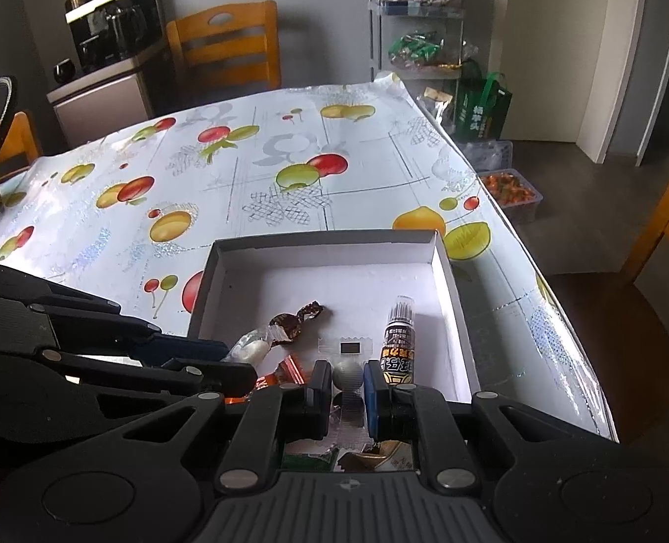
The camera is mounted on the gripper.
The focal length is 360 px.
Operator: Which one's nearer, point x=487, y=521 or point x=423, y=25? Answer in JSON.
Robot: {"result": "point x=487, y=521"}
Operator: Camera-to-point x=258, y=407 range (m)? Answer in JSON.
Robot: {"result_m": 0.083}
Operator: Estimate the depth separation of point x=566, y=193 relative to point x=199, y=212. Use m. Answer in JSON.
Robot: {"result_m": 1.155}
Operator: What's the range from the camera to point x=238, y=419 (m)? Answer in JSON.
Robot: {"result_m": 0.083}
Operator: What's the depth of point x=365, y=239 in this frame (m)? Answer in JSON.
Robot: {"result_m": 0.306}
